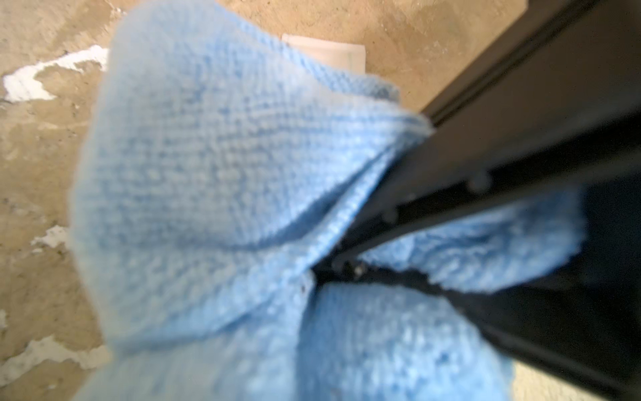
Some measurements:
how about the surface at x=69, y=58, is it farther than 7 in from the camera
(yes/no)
no
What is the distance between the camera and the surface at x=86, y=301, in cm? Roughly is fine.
Looks like 8 cm.
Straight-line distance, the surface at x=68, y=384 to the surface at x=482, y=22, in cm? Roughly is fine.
About 31 cm, straight-line.
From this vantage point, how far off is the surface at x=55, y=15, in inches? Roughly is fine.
Looks like 4 in.
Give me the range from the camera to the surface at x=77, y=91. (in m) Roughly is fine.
Around 0.10 m.
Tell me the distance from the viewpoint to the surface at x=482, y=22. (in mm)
It's 181 mm away.
